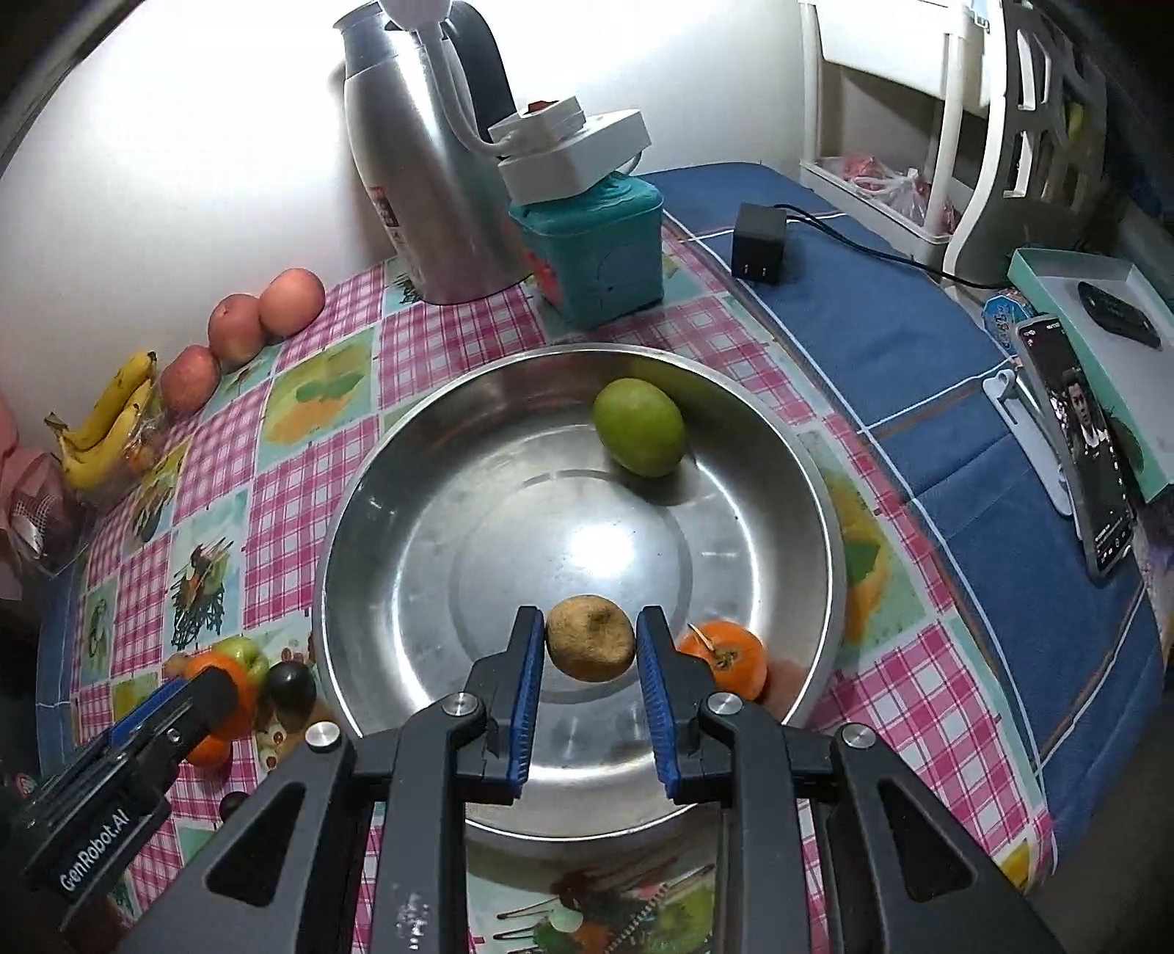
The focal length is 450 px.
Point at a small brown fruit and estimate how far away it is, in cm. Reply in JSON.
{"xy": [591, 637], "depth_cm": 11.2}
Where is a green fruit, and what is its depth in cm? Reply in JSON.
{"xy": [640, 437], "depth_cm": 19.6}
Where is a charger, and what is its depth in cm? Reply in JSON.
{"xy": [760, 246], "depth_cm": 25.4}
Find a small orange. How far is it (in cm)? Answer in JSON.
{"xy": [723, 657], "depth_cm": 14.3}
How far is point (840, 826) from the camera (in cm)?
4.9
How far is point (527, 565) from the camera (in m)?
0.208
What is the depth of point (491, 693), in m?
0.081
